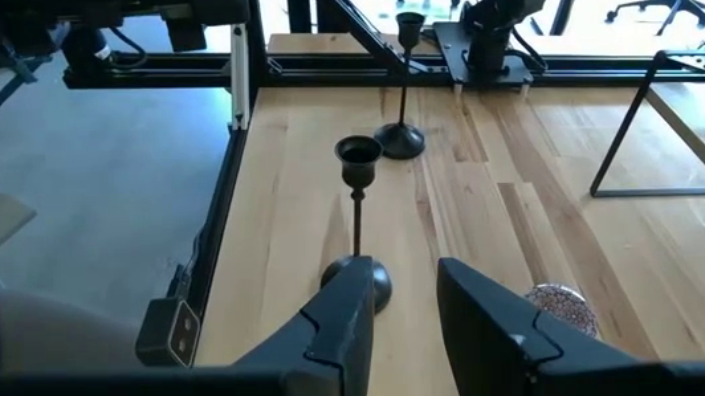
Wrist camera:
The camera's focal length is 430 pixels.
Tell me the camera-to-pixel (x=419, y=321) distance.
39.1 cm
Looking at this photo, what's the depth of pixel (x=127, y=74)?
66.6 cm
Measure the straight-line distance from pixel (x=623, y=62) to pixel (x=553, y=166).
32.3 cm
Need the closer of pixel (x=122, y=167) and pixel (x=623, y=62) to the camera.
pixel (x=623, y=62)
